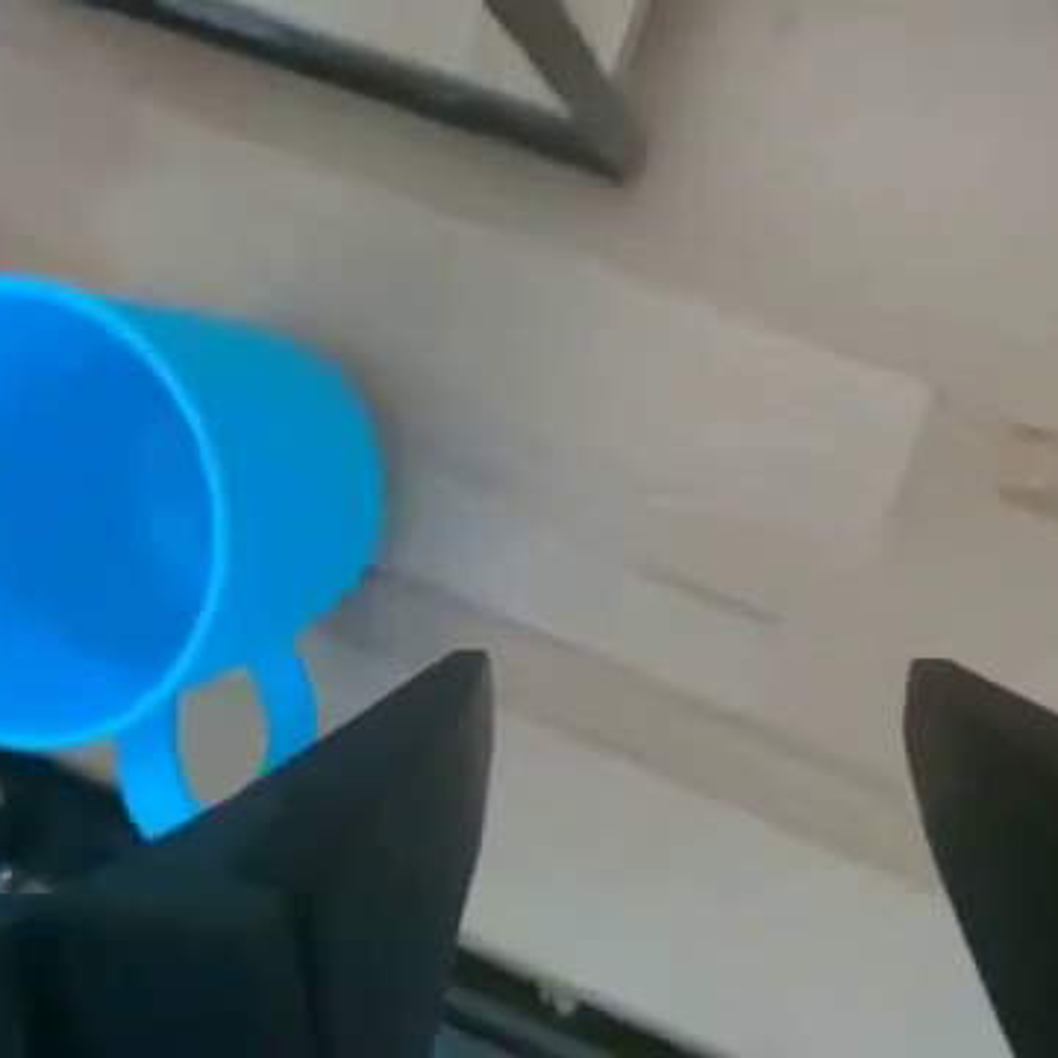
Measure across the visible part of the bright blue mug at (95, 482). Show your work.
Physical span ≈ 8.8 cm
Edge pixels: (7, 747), (154, 307)
Span in the image = √((154 - 7)² + (747 - 307)²) = 464 px
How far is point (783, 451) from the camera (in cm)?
23.6
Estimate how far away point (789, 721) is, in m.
0.243
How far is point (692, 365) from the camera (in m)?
0.237
